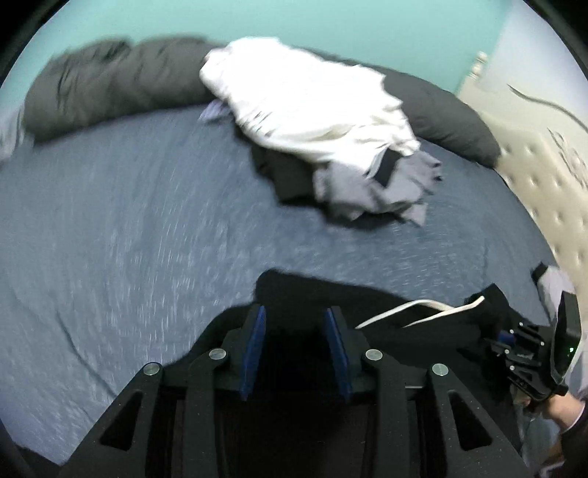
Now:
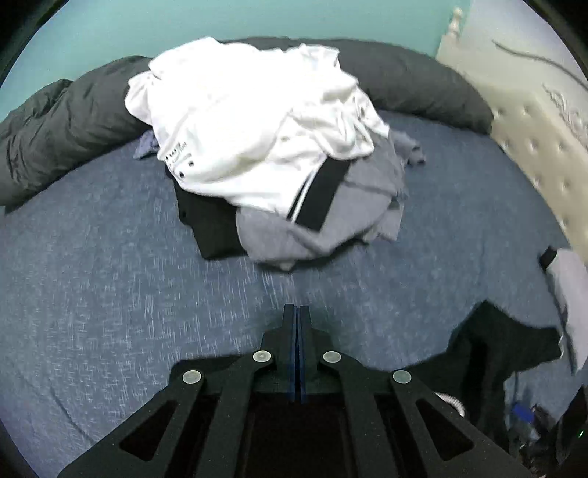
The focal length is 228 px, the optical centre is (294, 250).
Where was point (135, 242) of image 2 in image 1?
[206, 180]
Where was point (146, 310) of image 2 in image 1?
[218, 233]
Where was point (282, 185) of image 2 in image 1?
[358, 155]
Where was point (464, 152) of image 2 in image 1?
[472, 179]
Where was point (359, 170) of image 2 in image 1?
[403, 164]
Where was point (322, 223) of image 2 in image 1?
[386, 186]
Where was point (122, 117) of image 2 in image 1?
[193, 83]
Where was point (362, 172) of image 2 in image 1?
[405, 166]
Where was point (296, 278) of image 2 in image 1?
[354, 232]
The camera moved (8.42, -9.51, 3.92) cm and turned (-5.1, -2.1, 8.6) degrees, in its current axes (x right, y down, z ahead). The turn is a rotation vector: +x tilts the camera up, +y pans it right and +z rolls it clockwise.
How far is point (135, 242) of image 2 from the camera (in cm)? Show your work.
Same point in image 1: (206, 180)
Lens distortion: too large to triangulate
Depth by eye: about 24.7 cm
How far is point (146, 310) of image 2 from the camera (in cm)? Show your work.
Same point in image 1: (218, 233)
Lens distortion: too large to triangulate
Depth by eye: about 20.8 cm
